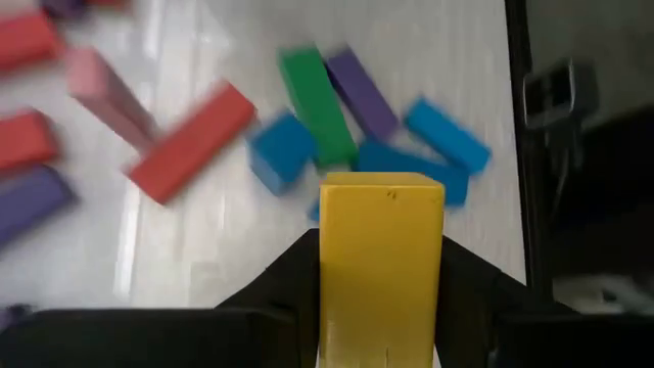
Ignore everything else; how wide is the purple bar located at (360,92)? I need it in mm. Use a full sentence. The breadth of the purple bar located at (360,92) is about 27 millimeters.
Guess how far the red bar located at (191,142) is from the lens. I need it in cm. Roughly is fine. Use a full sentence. The z-distance from the camera to the red bar located at (191,142) is 21 centimeters.
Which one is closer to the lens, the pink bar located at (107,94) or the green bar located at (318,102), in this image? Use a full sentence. Of the pink bar located at (107,94) and the green bar located at (318,102), nearest the camera position is the pink bar.
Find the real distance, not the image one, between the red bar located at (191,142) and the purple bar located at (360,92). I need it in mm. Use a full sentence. The actual distance between the red bar located at (191,142) and the purple bar located at (360,92) is close to 126 millimeters.
